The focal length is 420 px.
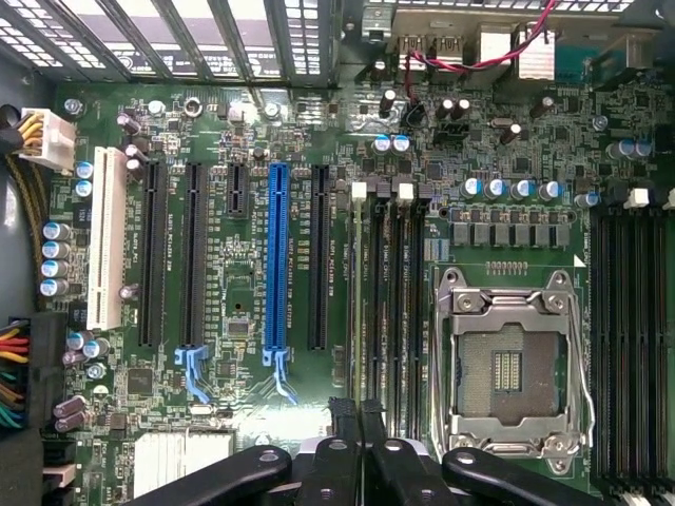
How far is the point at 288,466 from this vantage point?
0.099m

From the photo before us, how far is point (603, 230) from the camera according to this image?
0.211 meters

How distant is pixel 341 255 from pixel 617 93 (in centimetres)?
17.1

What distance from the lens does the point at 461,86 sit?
0.702 feet

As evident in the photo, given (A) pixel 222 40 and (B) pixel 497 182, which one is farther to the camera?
(B) pixel 497 182

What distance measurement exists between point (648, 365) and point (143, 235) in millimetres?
262

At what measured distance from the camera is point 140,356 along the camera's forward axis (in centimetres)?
20.5

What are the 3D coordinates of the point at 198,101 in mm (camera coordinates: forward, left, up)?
(211, 70, 80)

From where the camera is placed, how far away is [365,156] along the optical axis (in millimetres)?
213

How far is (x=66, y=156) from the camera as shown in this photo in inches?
7.92

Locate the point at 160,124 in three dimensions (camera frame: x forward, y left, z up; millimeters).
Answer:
(210, 90, 68)

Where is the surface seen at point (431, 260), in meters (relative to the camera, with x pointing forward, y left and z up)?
(0.211, -0.048, -0.002)

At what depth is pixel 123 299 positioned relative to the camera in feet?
0.673

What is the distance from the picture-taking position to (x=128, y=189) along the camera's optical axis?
0.207m

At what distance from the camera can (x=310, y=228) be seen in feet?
0.683

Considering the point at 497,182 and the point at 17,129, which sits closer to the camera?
the point at 17,129

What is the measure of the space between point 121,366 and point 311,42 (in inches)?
6.94

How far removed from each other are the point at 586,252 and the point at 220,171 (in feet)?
0.634

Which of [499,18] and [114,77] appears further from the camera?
[114,77]

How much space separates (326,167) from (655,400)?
205 millimetres

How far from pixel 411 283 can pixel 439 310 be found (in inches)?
0.76
